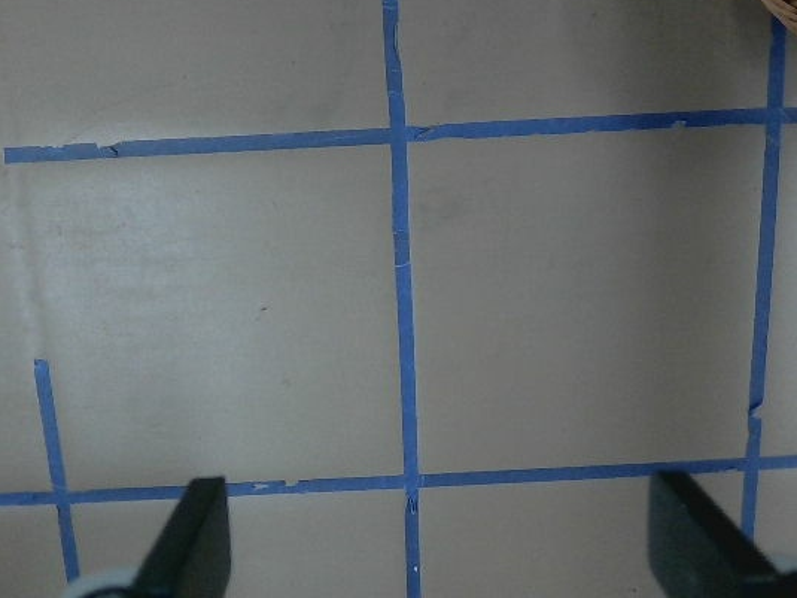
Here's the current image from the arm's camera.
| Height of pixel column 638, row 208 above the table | 0.0 inches |
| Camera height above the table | 17.2 inches |
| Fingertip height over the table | 11.5 inches |
